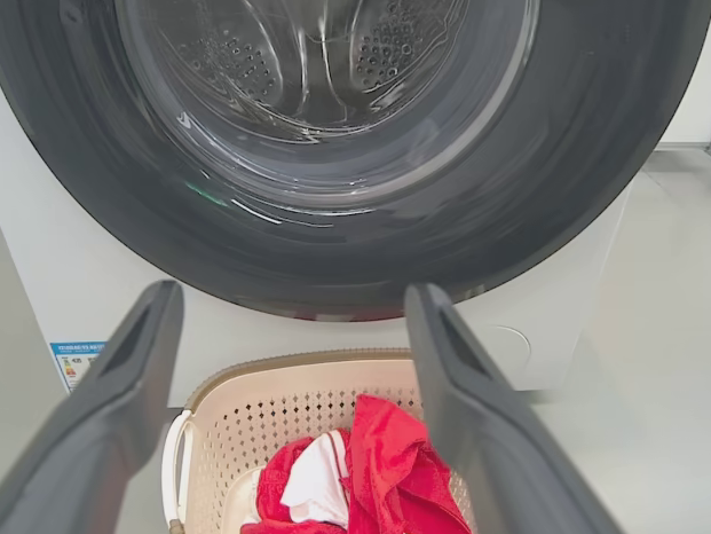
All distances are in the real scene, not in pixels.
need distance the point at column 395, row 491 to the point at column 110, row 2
18 inches.
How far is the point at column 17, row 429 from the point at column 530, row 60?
26 inches.
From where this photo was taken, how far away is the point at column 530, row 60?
16 inches.
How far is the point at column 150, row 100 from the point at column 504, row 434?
17 inches.
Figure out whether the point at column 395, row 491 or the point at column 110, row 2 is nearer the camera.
The point at column 110, row 2.
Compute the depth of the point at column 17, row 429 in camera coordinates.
25 inches.
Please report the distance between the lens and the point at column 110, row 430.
3 inches.
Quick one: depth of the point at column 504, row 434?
3 inches.
